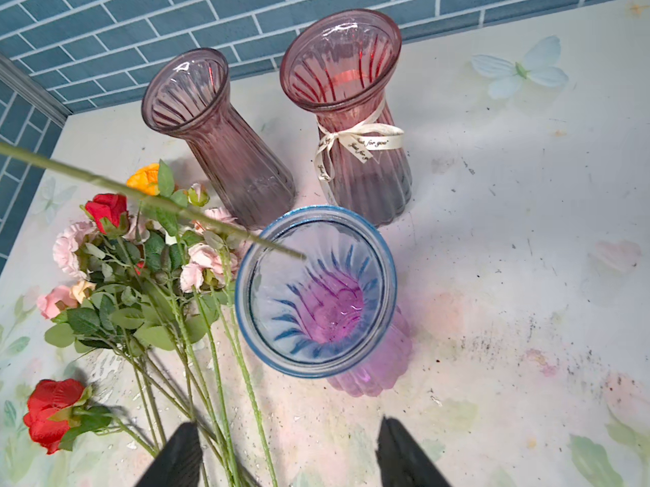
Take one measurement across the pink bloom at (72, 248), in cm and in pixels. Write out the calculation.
Physical size ≈ 7.1 cm
Opposite edges: (68, 274), (77, 222)
Size in the image = √((77 − 68)² + (274 − 222)²) = 53 px
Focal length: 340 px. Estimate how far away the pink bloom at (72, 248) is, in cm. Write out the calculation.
Distance = focal length × physical size ÷ size in the image = 340 × 7.1 ÷ 53 = 45.5 cm
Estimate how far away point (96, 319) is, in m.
0.509
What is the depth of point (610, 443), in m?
0.298
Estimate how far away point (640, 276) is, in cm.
33.5
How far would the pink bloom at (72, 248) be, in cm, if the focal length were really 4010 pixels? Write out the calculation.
Distance = focal length × physical size ÷ size in the image = 4010 × 7.1 ÷ 53 = 537.2 cm
